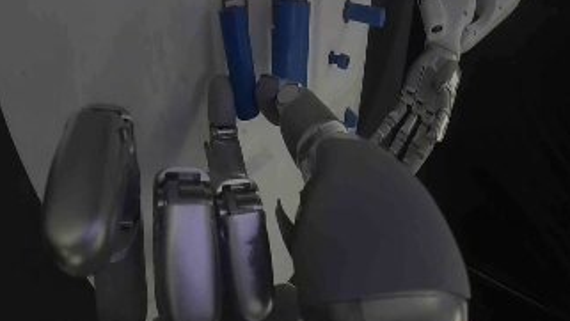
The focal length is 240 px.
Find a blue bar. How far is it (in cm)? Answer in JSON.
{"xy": [290, 11], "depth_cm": 14.2}
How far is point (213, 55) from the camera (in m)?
0.140
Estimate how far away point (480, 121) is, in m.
0.785
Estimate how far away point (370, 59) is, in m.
0.364
